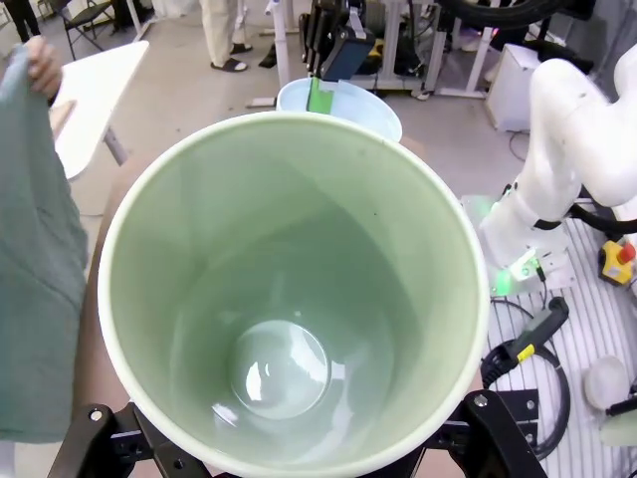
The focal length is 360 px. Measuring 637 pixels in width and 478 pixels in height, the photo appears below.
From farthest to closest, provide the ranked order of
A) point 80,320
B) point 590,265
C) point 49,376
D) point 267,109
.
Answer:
1. point 267,109
2. point 590,265
3. point 80,320
4. point 49,376

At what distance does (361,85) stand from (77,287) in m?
1.905

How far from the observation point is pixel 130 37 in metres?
2.725

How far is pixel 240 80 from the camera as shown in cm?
218.3

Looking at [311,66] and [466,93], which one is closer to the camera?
[311,66]

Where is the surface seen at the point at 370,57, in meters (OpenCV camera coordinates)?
(0.340, -1.083, 1.857)

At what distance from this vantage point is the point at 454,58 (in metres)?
2.268

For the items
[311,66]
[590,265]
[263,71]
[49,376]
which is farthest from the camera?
[263,71]

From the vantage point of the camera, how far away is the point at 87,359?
1.506ft

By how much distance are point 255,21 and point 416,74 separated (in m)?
1.594

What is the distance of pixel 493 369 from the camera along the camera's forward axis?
0.553 m

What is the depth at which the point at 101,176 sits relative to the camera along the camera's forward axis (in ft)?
5.978

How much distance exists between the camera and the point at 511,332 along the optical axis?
0.613 metres

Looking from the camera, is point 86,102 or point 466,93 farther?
point 466,93

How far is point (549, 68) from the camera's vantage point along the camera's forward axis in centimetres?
41.5

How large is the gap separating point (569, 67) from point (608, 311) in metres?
0.539

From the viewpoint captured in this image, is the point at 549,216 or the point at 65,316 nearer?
the point at 65,316

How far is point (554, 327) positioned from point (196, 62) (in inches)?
105.61

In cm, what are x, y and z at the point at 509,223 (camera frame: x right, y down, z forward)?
(36.4, -4.3, 59.7)

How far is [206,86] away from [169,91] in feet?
0.887

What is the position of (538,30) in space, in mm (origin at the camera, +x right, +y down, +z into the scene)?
(1551, -1473, 1793)

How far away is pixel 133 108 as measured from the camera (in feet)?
6.960

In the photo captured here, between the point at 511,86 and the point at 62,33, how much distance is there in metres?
4.554
